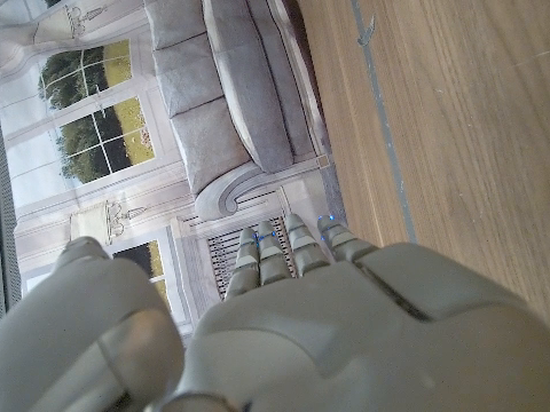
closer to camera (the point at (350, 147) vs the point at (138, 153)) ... The point at (350, 147)
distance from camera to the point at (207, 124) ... 0.609 m
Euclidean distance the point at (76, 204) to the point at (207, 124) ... 0.401 m
